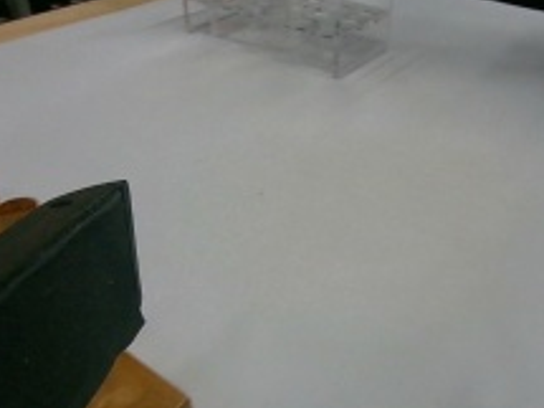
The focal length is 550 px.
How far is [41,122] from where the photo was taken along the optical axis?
35.5cm

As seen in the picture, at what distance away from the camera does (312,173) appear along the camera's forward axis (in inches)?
11.99

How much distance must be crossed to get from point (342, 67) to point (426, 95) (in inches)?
2.65

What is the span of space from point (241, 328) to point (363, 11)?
0.928 feet

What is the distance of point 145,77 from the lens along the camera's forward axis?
1.339 feet

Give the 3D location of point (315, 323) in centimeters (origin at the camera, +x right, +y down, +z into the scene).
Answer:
(1.8, 4.7, 21.9)

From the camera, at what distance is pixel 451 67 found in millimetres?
421

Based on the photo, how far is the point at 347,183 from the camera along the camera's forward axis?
0.967ft

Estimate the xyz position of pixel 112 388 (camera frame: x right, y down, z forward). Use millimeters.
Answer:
(-49, 58, 184)

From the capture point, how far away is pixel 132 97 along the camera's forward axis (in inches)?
15.00

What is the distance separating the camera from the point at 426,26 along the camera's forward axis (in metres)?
0.50

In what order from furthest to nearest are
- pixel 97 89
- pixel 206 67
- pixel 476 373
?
pixel 206 67
pixel 97 89
pixel 476 373

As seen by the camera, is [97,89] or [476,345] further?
[97,89]

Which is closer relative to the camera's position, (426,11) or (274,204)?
(274,204)

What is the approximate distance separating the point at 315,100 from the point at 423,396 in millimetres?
234

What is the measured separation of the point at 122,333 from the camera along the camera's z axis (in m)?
0.09

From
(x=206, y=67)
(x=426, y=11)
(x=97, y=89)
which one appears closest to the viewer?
(x=97, y=89)

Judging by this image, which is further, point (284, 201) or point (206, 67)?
point (206, 67)

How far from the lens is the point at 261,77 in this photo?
40.7 cm

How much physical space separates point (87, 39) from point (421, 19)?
0.30m

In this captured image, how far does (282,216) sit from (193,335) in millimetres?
79

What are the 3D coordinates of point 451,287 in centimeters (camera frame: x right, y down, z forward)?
(7.8, 3.6, 23.1)
